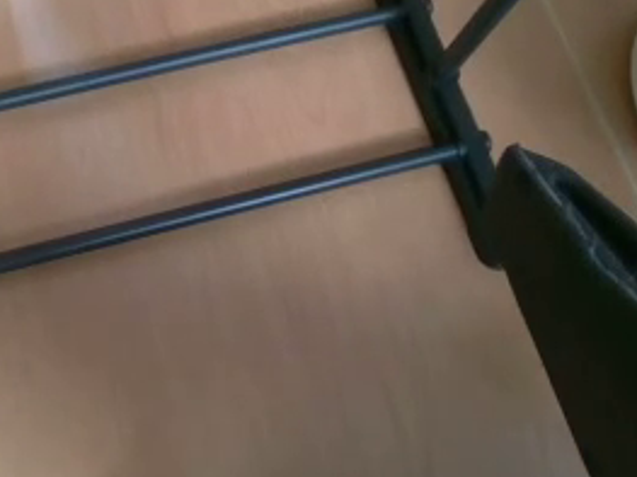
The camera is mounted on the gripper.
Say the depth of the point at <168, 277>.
Close to 29.2in.

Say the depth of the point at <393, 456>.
Close to 29.3in.

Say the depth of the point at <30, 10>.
Close to 31.0in.

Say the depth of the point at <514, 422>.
Close to 30.9in.

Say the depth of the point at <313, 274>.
Close to 30.6in.

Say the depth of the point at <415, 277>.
Close to 31.6in.

